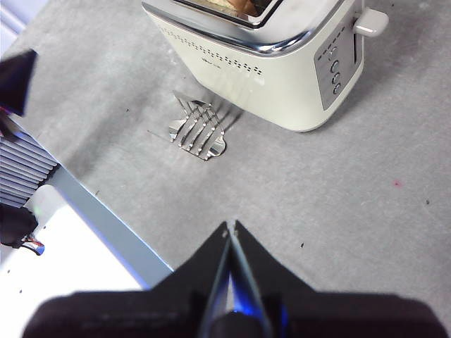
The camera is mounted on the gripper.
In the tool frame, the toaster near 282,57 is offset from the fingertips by two inches right, two inches up and eight inches forward.
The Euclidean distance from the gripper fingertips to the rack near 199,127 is sixteen inches.
